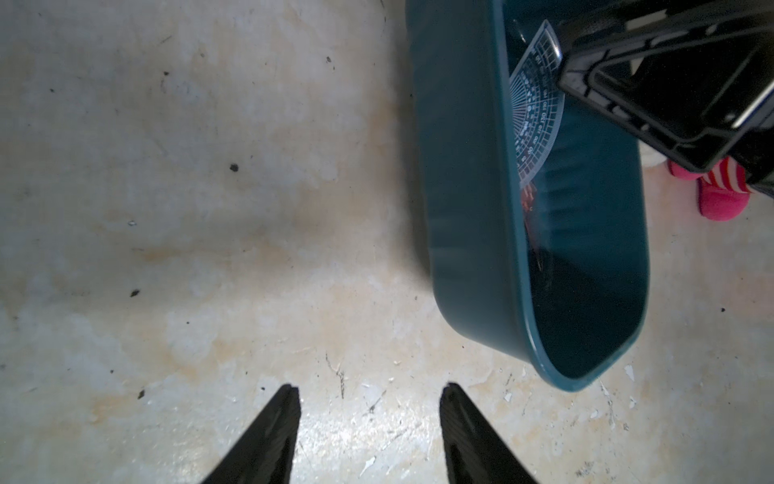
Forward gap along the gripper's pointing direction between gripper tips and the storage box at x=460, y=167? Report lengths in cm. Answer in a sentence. The along-axis distance from the fingertips to the storage box at x=460, y=167 works out to 6.8 cm.
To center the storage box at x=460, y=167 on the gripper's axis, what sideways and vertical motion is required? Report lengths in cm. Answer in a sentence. To aim the arm at the storage box at x=460, y=167, jog it 4.2 cm right and 6.0 cm up.
